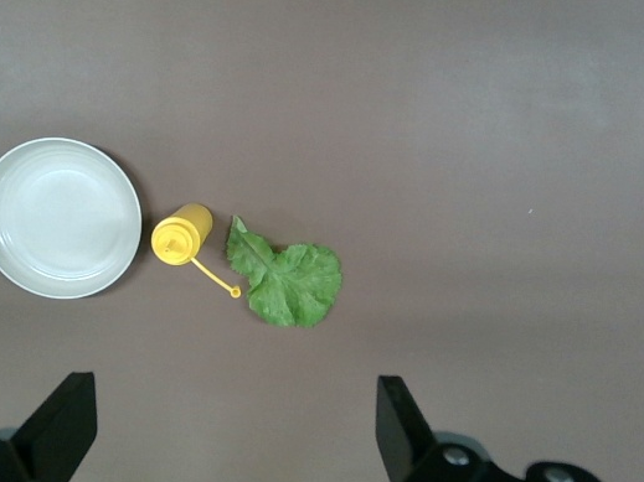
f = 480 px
| required lateral move for the yellow squeeze bottle near x=179, y=236 | left |
| hand-cam up/down offset from the gripper axis to the yellow squeeze bottle near x=179, y=236 (m) | 0.004 up |
| lateral correction for the green lettuce leaf near x=295, y=284 | right |
| the yellow squeeze bottle near x=179, y=236 along-axis offset from the gripper tips (m) | 0.294 |
